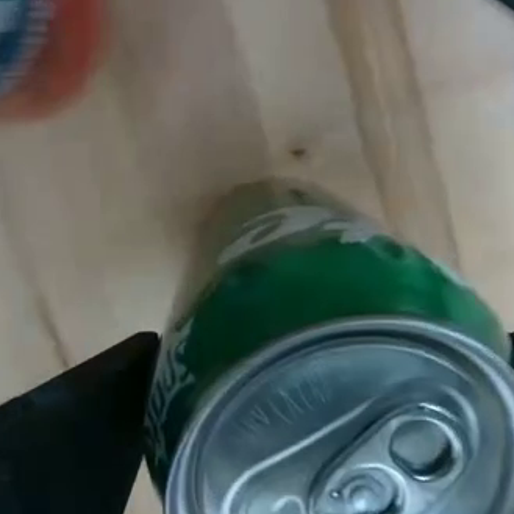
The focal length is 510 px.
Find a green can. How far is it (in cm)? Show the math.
Position in the image: (316, 292)
Edges: (155, 368), (513, 368)
Size in pixels = 513 - 155 = 358 px
True size ~ 5.2 cm
Distance = focal length * true size / size in pixels = 510 * 5.2 / 358 = 7.4 cm
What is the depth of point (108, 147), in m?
0.169
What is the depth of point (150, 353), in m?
0.098
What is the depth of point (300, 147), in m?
0.176
